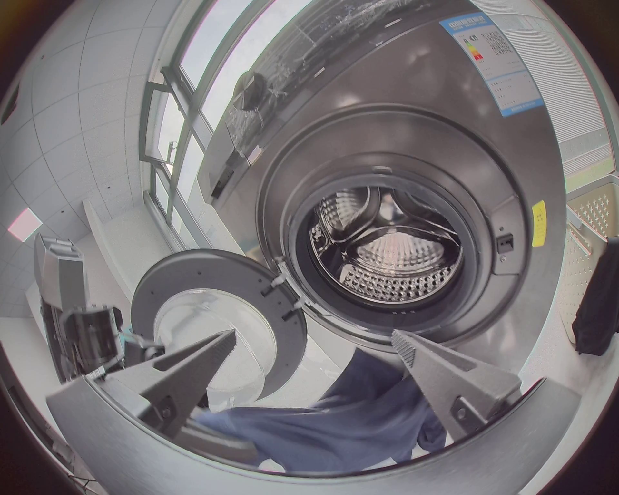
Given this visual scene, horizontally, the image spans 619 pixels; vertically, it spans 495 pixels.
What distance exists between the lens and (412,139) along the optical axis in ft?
0.44

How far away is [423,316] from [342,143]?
32.0cm

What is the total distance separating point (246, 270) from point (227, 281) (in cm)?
4.6

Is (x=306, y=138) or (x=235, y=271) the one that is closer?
(x=306, y=138)

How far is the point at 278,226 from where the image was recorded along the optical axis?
30.8cm

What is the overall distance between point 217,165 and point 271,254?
0.706 feet

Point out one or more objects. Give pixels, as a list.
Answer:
- blue garment (336, 425)

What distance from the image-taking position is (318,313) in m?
0.41

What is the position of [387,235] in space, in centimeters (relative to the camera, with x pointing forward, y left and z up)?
(50.6, -24.7, 3.6)

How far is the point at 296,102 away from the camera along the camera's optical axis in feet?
0.52

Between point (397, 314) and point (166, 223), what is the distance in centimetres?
437.2

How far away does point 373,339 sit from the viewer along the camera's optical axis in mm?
343

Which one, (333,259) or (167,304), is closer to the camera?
(167,304)

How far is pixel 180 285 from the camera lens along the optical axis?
0.29m

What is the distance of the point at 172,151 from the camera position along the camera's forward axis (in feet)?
5.31

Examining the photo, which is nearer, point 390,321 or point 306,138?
point 306,138

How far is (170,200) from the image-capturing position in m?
2.28

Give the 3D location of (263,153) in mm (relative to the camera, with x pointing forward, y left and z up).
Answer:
(224, 69, 139)
